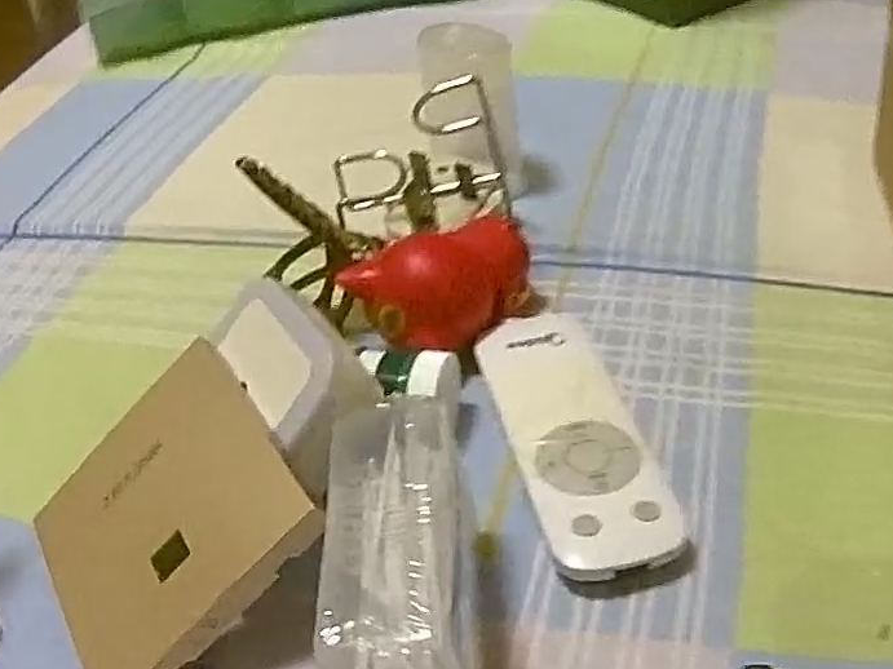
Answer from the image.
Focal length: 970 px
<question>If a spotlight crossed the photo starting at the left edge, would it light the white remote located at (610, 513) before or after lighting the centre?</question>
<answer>after</answer>
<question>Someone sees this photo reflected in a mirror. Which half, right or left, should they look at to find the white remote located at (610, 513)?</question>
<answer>left</answer>
